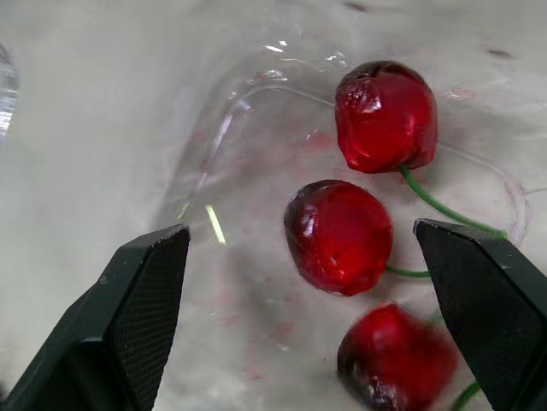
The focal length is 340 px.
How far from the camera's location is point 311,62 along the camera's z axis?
0.113 m

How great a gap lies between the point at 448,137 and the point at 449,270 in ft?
0.147

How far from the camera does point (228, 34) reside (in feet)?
0.388

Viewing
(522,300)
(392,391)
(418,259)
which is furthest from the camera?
(418,259)

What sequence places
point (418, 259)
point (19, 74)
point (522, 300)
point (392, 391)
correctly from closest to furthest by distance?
point (522, 300), point (392, 391), point (418, 259), point (19, 74)

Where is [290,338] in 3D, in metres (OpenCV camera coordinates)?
(0.005, 0.046, 0.118)

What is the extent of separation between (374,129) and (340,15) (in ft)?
0.144

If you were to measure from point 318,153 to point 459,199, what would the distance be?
47 mm

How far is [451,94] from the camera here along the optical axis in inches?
4.04

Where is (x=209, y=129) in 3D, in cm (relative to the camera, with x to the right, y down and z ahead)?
(-2.4, -2.8, 12.3)

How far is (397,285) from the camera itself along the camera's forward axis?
109mm

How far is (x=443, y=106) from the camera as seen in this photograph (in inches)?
4.11

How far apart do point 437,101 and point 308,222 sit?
57mm

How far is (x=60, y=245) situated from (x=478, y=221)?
156 millimetres

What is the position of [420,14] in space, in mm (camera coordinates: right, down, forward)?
(44, -59, 101)

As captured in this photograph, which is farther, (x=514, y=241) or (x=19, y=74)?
(x=19, y=74)

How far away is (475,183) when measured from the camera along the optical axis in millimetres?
104

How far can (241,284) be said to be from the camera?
0.122 m

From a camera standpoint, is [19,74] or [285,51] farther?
[19,74]

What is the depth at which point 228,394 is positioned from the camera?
4.88 inches

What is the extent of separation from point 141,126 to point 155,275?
74 mm

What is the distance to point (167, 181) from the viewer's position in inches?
4.97

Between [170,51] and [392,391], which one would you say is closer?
[392,391]
